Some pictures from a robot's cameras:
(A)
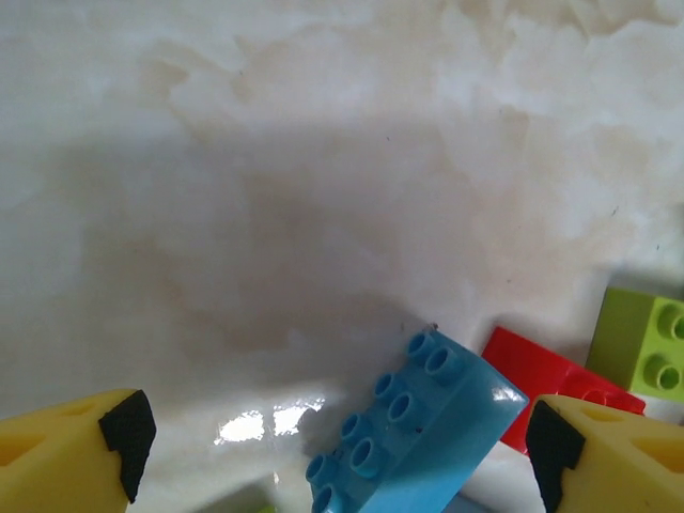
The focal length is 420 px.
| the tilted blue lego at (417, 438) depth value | 10.9 centimeters |
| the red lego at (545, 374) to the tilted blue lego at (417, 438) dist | 4.8 centimeters |
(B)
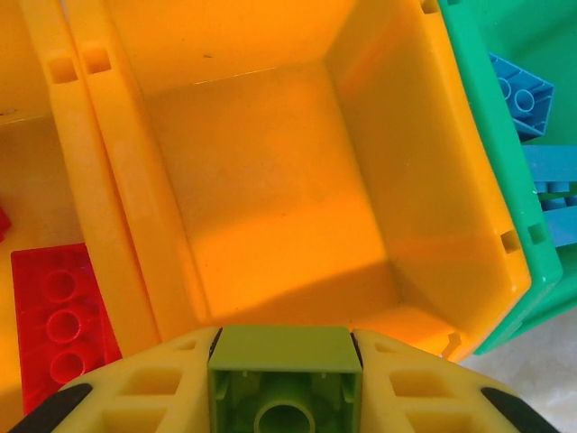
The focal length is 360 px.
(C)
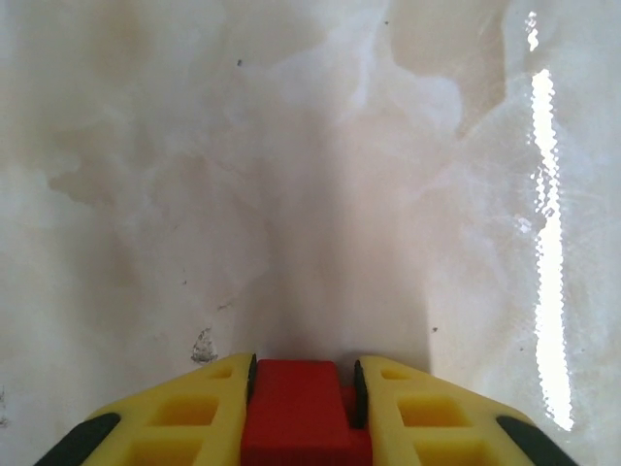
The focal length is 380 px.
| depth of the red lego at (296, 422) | 7.0 centimeters |
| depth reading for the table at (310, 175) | 9.0 centimeters |
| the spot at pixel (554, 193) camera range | 8.2 centimeters |
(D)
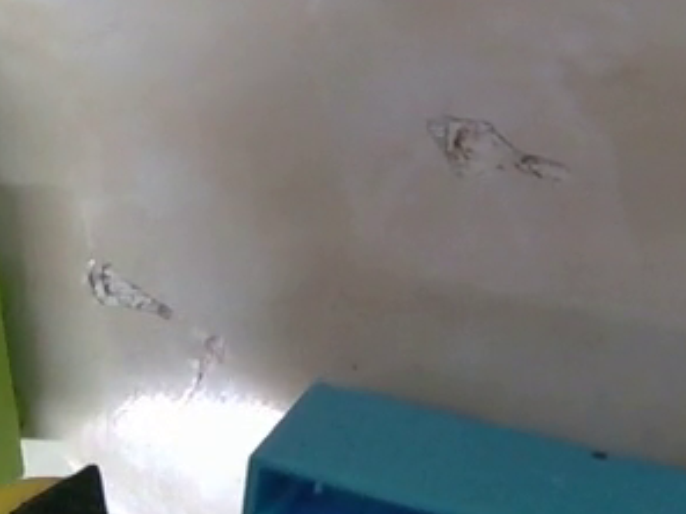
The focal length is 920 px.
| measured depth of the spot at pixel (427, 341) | 11.5 centimeters |
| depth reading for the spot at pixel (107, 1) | 11.6 centimeters |
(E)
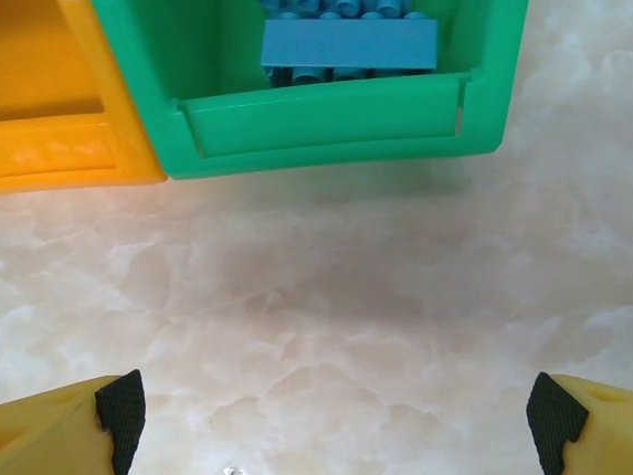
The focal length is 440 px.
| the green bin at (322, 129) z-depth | 14.8 centimeters |
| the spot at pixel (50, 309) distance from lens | 19.4 centimeters |
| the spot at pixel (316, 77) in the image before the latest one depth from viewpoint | 11.0 centimeters |
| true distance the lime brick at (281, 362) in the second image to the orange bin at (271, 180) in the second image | 12.4 centimeters |
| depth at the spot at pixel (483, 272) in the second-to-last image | 11.0 centimeters |
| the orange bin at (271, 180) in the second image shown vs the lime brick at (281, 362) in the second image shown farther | The orange bin |
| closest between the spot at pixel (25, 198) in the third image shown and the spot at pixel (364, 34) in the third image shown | The spot at pixel (364, 34) in the third image shown |
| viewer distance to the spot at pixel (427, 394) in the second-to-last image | 11.7 centimeters |
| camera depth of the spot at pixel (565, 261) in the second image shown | 17.5 centimeters |
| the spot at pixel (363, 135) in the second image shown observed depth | 17.7 centimeters |
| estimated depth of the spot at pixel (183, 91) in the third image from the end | 9.2 centimeters |
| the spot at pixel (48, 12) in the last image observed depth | 21.9 centimeters |
